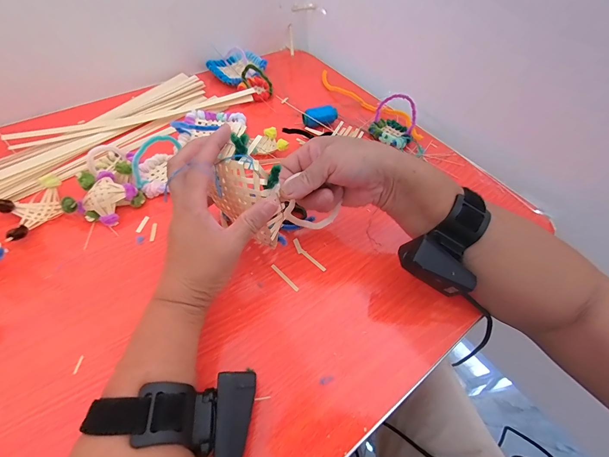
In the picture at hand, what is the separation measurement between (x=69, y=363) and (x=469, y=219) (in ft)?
1.243

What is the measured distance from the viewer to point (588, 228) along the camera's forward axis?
0.485 metres

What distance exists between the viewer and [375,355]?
286 millimetres

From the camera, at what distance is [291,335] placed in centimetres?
29.2

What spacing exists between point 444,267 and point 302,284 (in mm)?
140

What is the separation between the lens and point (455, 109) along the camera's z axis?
1.618 ft

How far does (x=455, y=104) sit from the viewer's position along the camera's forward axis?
47.9 cm

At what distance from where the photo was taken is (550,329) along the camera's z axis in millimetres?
283

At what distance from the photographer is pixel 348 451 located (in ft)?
0.793

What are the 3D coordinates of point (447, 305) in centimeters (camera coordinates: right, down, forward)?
(15.3, 8.2, 32.1)

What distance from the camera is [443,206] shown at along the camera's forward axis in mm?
275

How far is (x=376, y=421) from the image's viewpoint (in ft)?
0.838

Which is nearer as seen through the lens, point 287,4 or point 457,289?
point 457,289

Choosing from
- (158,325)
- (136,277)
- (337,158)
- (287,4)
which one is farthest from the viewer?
(287,4)

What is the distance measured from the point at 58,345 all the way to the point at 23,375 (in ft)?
0.099

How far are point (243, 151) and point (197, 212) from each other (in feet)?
0.216

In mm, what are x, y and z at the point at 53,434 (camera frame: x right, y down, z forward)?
(-196, 161, 234)

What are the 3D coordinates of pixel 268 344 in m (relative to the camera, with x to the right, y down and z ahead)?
(-0.034, 0.109, 0.284)

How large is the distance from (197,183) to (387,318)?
0.224 metres

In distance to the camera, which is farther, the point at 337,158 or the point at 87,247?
the point at 87,247

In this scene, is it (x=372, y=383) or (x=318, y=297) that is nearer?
(x=372, y=383)

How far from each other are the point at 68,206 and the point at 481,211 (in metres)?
0.429

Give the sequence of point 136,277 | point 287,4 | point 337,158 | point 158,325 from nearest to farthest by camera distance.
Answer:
point 158,325 < point 337,158 < point 136,277 < point 287,4
